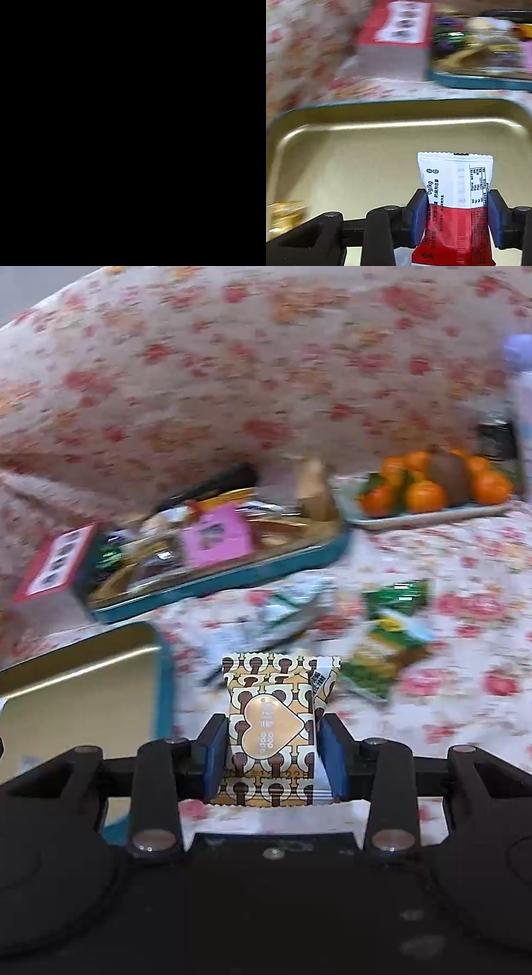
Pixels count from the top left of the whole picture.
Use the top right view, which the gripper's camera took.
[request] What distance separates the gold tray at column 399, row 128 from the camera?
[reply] 32.7 cm
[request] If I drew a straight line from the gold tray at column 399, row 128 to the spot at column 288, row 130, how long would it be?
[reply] 13.8 cm
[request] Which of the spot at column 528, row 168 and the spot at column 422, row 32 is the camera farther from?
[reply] The spot at column 422, row 32
